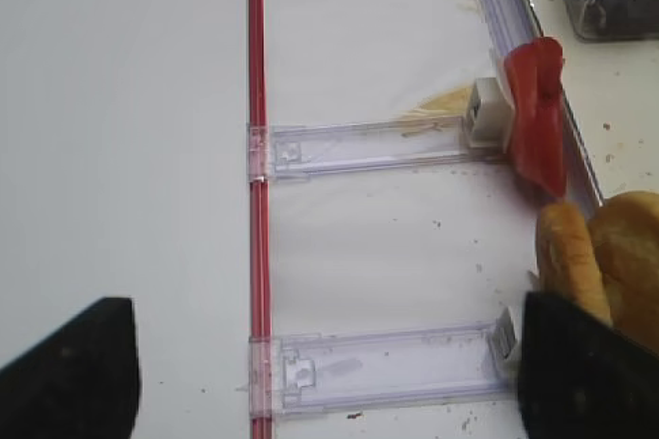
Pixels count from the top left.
the red strip at (x=261, y=310) separation from fingertips ... 9.3 inches
